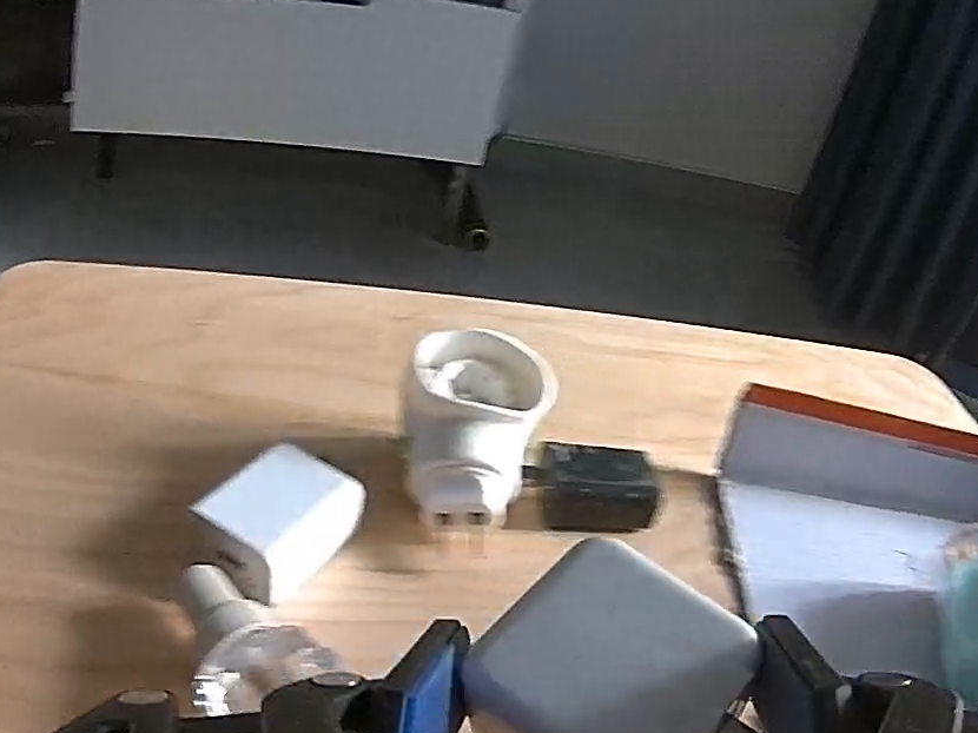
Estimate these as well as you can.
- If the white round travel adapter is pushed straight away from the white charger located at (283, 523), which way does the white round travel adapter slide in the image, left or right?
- Right
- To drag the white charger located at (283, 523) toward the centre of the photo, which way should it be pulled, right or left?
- Right
